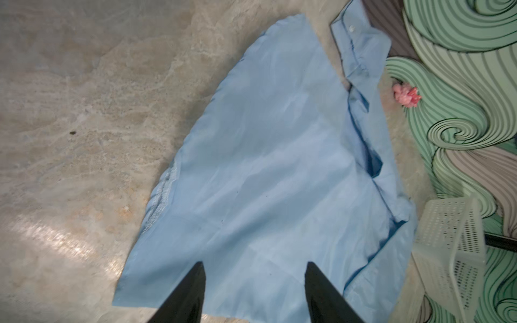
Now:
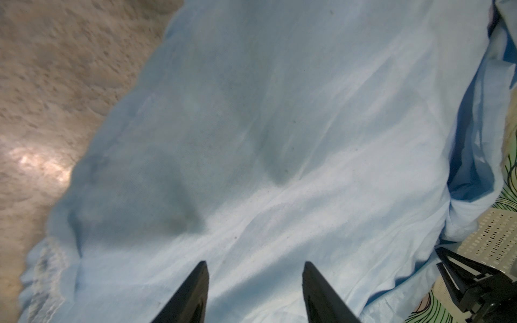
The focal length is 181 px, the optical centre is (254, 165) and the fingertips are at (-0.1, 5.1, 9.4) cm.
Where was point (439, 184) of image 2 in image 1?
[350, 162]
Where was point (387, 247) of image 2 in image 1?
[343, 219]
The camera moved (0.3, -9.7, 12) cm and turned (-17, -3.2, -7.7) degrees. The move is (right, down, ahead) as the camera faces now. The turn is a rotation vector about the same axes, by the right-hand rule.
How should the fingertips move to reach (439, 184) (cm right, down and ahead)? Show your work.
Same point in image 1: (350, 162)
Lens distortion: small
With the camera's turn undone = (350, 162) rotated by (17, 3.2, 7.7) degrees = (371, 120)
Shift in x = 371 - 439 = -68 px
Pixels from centre = 371 - 254 = 117 px
Depth = (focal length × move right - pixels from centre × move ahead) / shift = (181 × 0.3 - 117 × 12) / (-68) = (54.3 - 1404) / (-68) = -1349.7 / (-68) = 19.8 cm
Right of the camera ≈ 20.2 cm
Down from the camera ≈ 1.9 cm
From the fingertips = (right, down, depth) - fingertips = (20.2, 1.9, 19.8) - (-0.1, 5.1, 9.4) = (20.3, -3.2, 10.4) cm
Would the fingertips close on that exact spot? no
